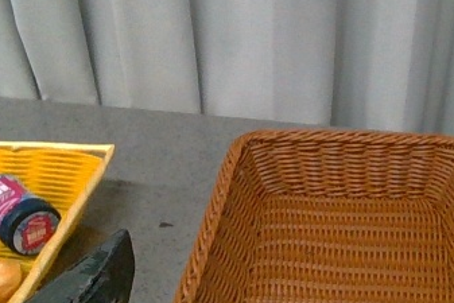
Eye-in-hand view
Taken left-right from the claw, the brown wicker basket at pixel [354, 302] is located 3.5 cm to the right.
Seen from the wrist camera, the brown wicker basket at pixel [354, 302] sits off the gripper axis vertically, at 26.4 cm down.
